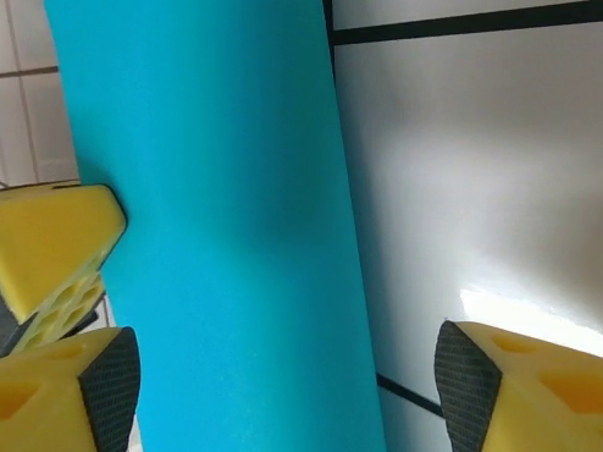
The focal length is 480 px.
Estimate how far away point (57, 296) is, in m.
0.141
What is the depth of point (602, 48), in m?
0.087
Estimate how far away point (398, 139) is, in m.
0.123
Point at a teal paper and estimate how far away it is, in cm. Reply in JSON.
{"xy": [186, 12], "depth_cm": 11.5}
